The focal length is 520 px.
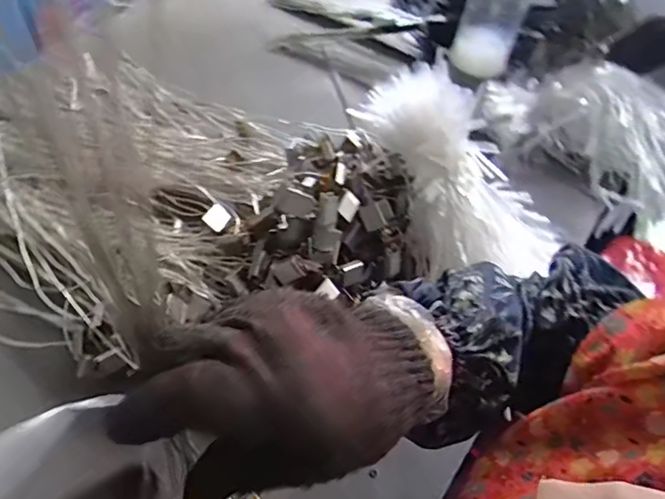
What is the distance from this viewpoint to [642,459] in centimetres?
24.6

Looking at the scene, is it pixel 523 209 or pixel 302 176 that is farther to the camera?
pixel 523 209

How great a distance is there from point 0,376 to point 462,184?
0.610m

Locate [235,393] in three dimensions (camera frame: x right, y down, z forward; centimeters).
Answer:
(-3.9, 5.8, 20.8)

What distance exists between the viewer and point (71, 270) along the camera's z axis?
2.138 feet

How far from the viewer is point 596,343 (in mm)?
319

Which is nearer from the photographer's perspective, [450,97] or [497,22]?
[450,97]

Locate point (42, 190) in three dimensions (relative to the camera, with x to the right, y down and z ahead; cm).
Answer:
(-41.8, -8.5, 73.3)

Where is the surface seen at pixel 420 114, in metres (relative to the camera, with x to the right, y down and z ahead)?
(0.105, -0.161, 0.633)

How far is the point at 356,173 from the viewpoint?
66.4cm

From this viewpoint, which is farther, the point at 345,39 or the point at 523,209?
the point at 345,39

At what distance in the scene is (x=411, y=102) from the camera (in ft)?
2.066

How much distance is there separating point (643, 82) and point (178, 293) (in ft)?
2.555

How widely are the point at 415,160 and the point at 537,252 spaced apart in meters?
0.236

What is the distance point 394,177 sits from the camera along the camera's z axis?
2.300 ft

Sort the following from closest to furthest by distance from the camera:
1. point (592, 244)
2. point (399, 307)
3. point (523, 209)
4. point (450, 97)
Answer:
point (399, 307) < point (450, 97) < point (523, 209) < point (592, 244)

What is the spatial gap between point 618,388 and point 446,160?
412 mm

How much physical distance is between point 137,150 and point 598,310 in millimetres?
670

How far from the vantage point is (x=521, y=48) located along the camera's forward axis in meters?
0.885

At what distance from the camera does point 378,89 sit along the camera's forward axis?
0.689 metres

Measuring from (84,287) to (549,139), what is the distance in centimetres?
72.2

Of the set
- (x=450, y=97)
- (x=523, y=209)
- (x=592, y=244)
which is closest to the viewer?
(x=450, y=97)

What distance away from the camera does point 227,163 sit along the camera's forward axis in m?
0.726
